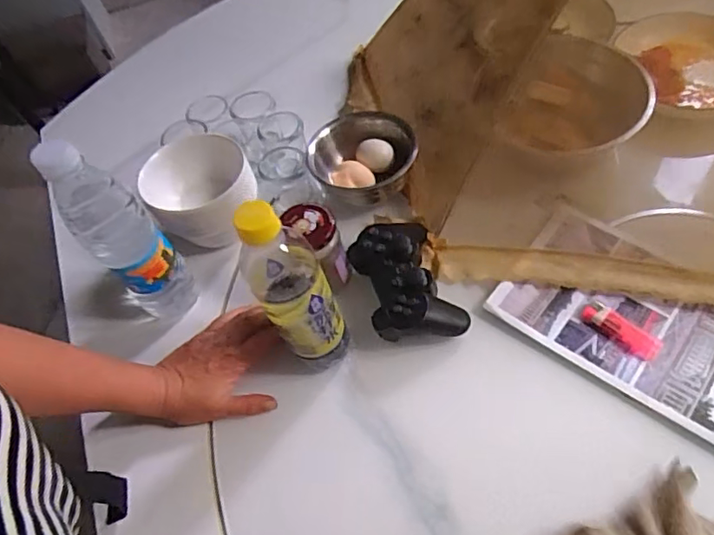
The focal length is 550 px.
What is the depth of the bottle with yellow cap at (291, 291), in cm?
48.0
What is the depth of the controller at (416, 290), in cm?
58.1
